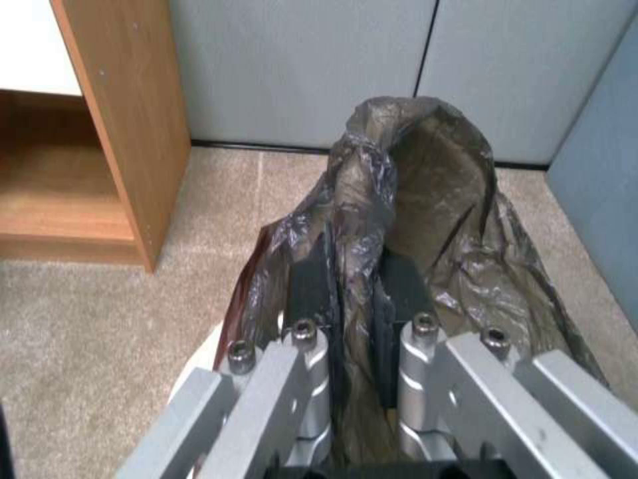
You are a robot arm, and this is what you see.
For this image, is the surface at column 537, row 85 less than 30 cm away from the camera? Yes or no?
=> No
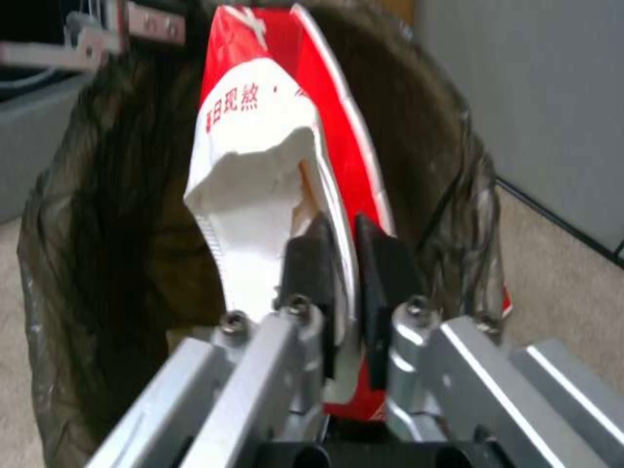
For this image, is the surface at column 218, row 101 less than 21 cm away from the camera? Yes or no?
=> Yes
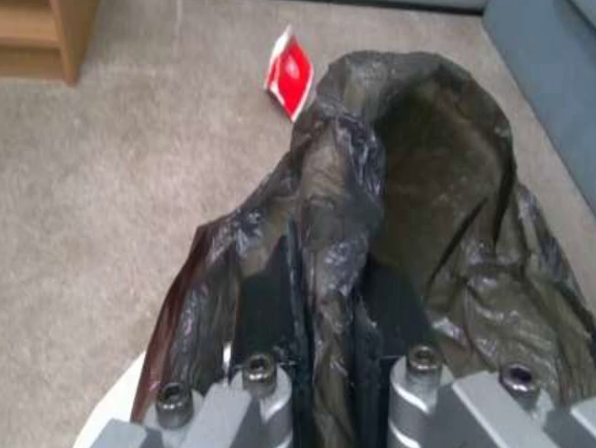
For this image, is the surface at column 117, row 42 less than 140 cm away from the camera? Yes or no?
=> Yes
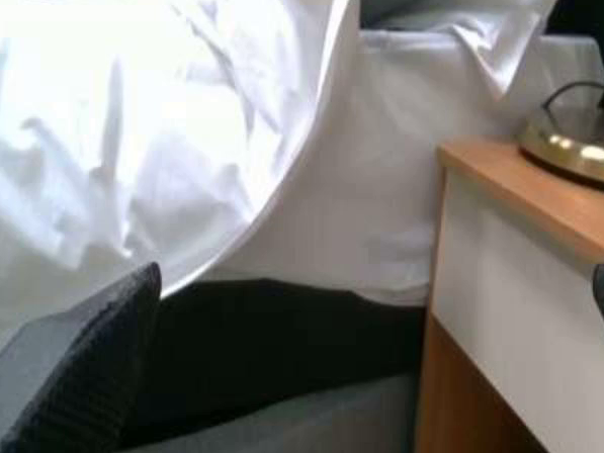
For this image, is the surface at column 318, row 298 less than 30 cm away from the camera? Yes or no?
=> No
